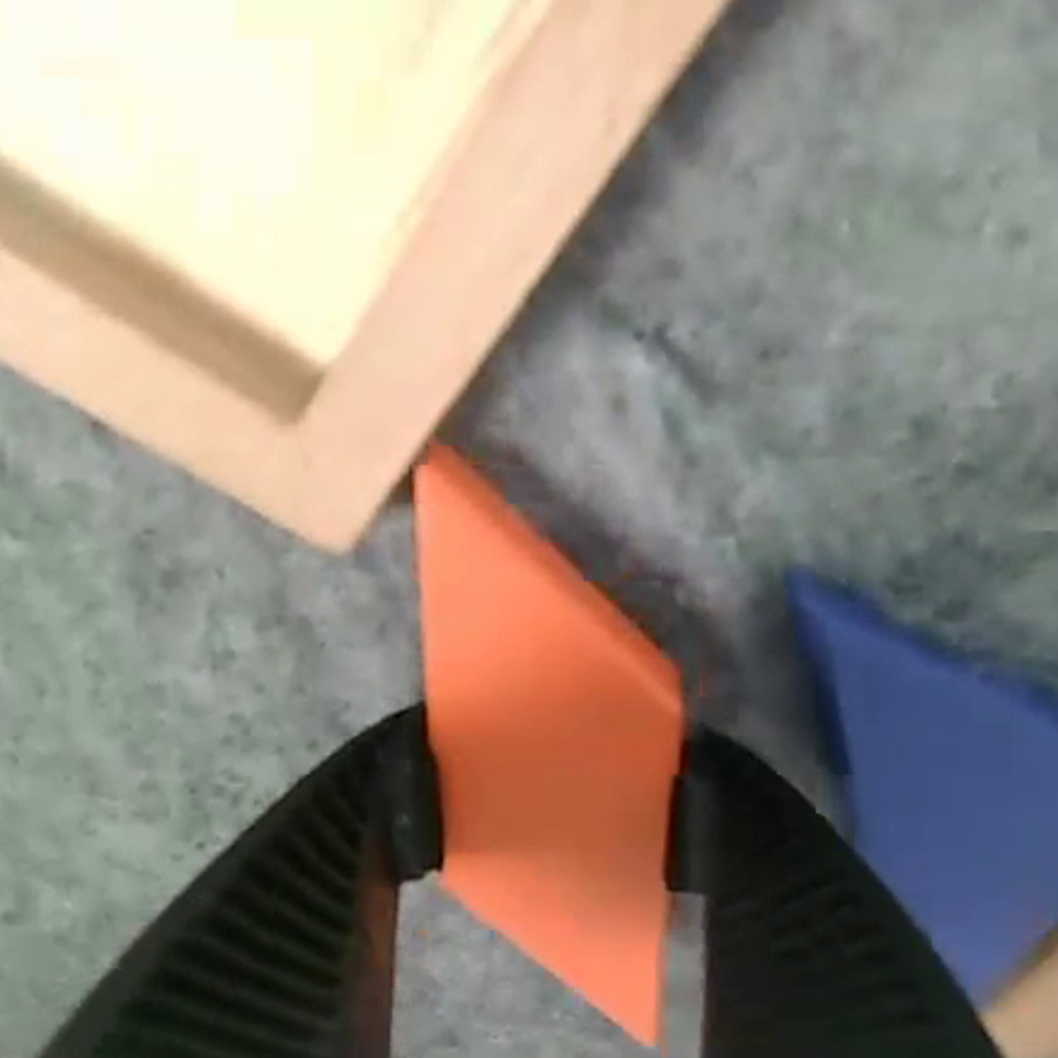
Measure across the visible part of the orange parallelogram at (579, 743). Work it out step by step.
True size: about 2.6 cm
Edges: (431, 751), (682, 738)
Size in the image = sqrt((682 - 431)^2 + (751 - 738)^2) = 251 px
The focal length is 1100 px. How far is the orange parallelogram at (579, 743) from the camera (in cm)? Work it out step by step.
Distance = focal length * true size / size in the image = 1100 * 2.6 / 251 = 11.4 cm
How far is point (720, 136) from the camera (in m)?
0.09
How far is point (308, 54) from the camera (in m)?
0.09
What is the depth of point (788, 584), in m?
0.11
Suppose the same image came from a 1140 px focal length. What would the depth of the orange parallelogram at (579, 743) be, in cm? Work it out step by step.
Distance = focal length * true size / size in the image = 1140 * 2.6 / 251 = 11.8 cm
